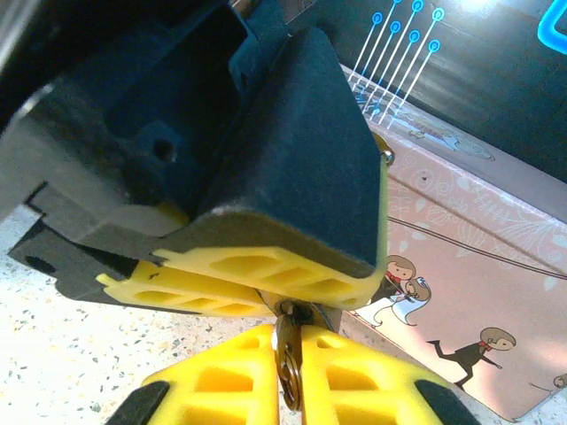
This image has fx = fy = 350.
(1) What is the depth value of the point at (374, 225)? No need to be exact.
Solution: 68 millimeters
(2) Which is the more distant of the point at (245, 328) and the point at (508, 22)?
Solution: the point at (508, 22)
(3) Could you estimate how far the point at (434, 382) is from the camera? No need to be exact.
Solution: 63 millimeters
(4) Say whether the point at (386, 356) is located less than 30 millimeters from the camera that shot this.
Solution: no
